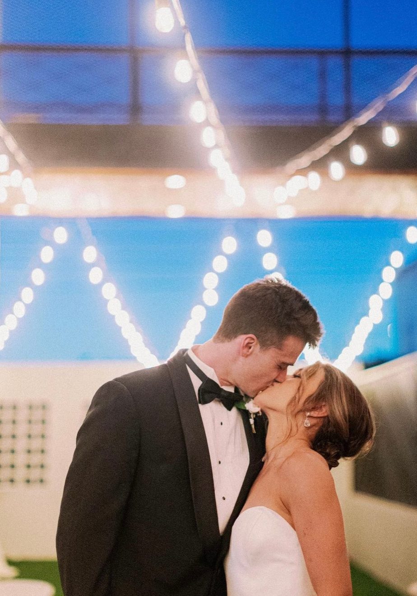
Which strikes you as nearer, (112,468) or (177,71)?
(112,468)

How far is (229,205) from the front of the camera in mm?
6055

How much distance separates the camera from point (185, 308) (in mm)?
5762

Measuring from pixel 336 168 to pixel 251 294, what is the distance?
2754 mm

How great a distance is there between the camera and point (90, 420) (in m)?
1.71

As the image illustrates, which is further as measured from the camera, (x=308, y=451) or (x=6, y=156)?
(x=6, y=156)

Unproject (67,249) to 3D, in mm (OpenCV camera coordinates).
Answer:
(-1235, -427, 5859)

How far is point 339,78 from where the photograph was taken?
214 inches

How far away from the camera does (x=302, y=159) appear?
534cm

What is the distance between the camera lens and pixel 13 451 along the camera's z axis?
21.0 ft

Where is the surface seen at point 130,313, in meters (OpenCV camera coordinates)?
(-0.67, 0.14, 5.80)

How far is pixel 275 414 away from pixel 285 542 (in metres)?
0.37

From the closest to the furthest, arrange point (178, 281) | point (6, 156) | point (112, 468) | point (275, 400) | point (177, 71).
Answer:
point (112, 468) → point (275, 400) → point (177, 71) → point (6, 156) → point (178, 281)

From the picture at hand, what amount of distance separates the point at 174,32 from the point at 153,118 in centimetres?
66

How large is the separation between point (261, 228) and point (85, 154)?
159cm

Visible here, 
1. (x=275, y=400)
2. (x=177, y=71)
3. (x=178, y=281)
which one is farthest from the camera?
(x=178, y=281)

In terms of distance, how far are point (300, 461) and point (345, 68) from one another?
172 inches

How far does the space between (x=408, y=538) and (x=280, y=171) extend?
2964mm

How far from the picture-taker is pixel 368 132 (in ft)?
17.6

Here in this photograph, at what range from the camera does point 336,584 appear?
1.67m

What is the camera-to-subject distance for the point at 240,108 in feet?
17.5

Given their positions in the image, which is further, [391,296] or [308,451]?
[391,296]

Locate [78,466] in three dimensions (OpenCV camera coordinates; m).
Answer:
(-0.33, 0.42, 1.68)
